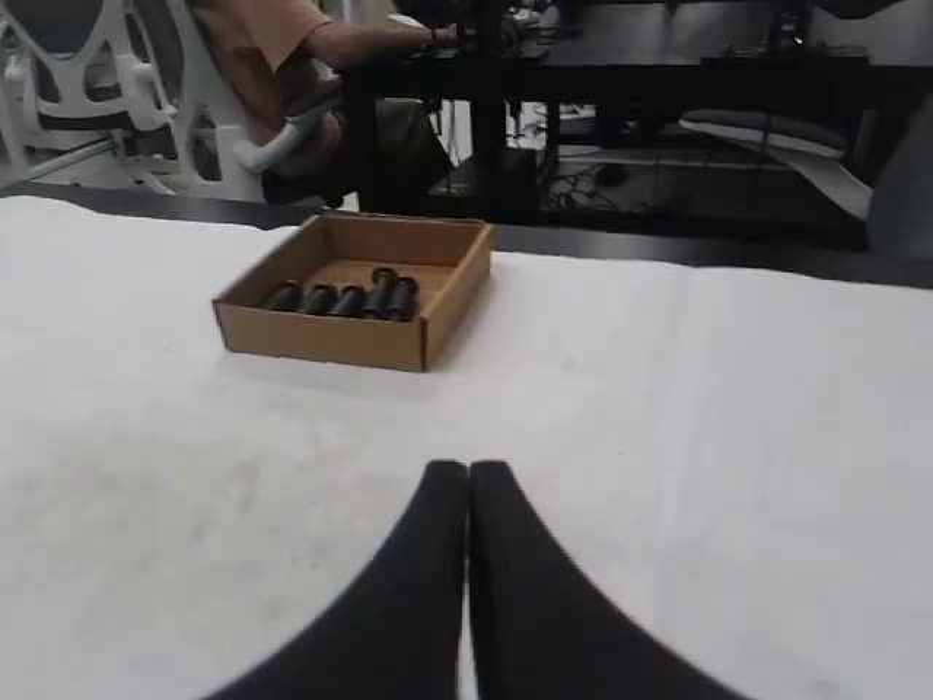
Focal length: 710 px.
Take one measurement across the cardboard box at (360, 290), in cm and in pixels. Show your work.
Real size ≈ 16.9 cm
Edge pixels: (233, 284), (475, 297)
Apparent size = √((475 − 233)² + (297 − 284)²) = 242 px
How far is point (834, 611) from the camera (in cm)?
29.4
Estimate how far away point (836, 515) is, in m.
0.338
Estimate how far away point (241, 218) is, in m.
0.703
